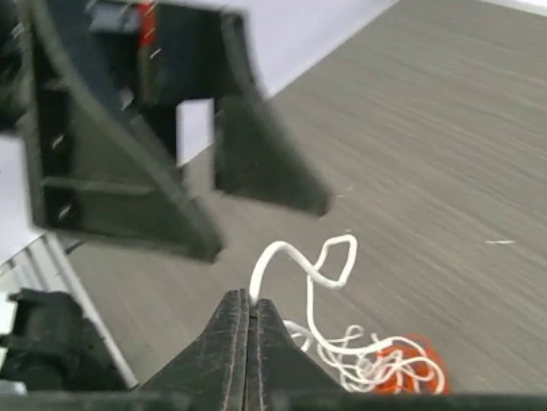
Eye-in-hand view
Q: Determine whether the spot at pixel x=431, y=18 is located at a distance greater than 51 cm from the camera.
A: yes
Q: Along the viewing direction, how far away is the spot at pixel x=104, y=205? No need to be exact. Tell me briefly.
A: 21 cm, roughly.
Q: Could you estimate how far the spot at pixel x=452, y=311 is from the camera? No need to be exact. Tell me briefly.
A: Roughly 50 cm from the viewpoint.
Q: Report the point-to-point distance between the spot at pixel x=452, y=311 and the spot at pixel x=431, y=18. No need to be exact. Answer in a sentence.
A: That's roughly 50 cm.
